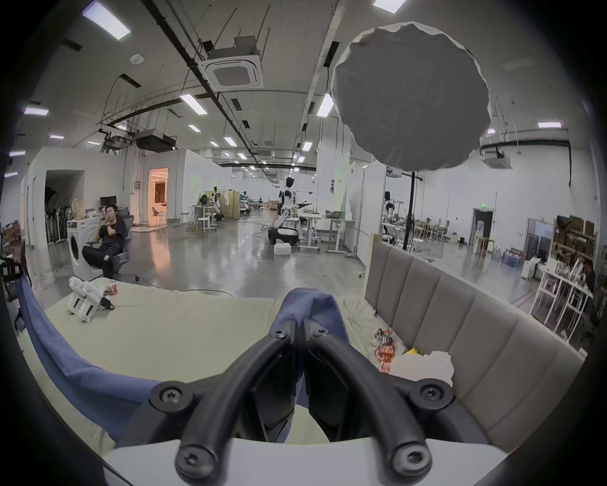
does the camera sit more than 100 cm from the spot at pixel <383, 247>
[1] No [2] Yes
[1]
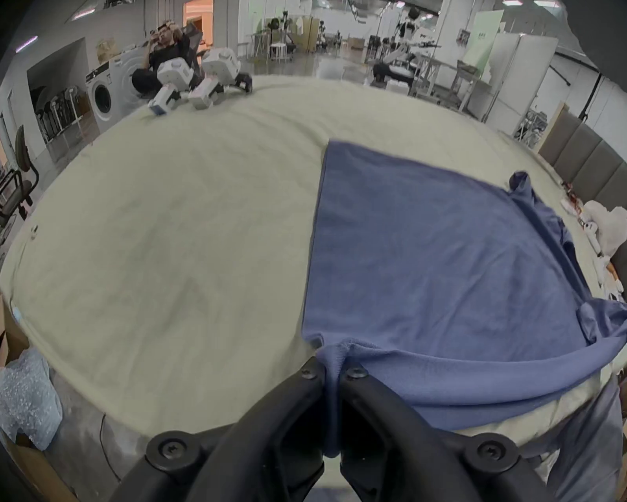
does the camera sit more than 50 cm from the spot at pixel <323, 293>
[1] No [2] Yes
[1]
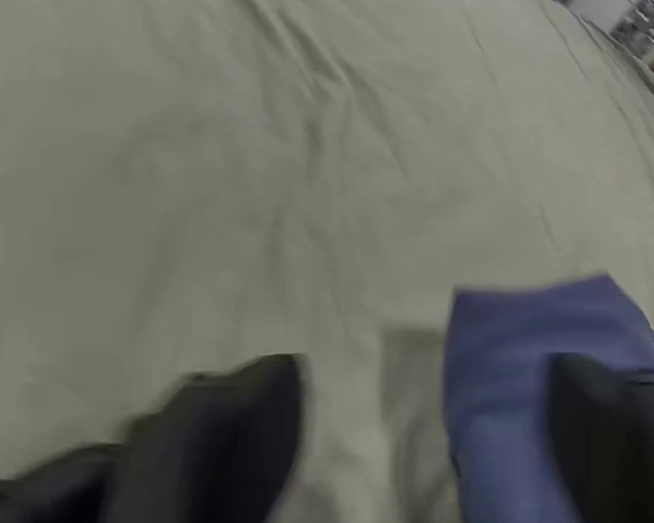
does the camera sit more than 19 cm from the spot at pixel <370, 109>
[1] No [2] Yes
[2]
